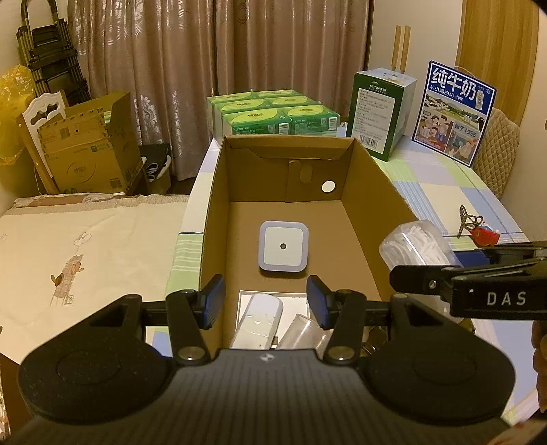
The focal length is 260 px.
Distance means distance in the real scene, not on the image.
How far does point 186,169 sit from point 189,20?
1019 mm

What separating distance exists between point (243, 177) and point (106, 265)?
0.556 meters

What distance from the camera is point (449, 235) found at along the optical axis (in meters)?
0.404

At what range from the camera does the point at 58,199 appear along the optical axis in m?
0.880

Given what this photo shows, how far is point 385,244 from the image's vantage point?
17.6cm

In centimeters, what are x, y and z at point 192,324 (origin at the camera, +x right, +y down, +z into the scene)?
(-2.5, 3.5, 7.6)

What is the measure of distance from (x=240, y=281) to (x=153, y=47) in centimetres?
153.2

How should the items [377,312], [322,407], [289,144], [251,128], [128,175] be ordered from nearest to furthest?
[322,407]
[377,312]
[289,144]
[251,128]
[128,175]

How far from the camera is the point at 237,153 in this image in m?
0.387

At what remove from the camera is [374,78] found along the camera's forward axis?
19.31 inches

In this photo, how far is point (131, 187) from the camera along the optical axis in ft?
3.469

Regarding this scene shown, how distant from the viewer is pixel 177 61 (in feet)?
4.091

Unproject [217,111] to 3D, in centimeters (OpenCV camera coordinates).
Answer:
(-11.7, -25.0, 56.2)

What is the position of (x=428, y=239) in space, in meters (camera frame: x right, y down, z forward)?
(0.115, 0.016, 0.157)

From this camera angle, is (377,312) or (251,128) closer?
(377,312)

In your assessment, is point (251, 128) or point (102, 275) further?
point (102, 275)

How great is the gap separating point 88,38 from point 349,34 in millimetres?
1684

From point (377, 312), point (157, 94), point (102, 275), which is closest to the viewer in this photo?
point (377, 312)

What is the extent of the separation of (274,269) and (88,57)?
72.30 inches

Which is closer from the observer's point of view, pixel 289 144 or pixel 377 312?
pixel 377 312

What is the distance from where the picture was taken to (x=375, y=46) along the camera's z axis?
1085 millimetres

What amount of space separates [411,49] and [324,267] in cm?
103.9

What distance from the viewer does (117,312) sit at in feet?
0.262
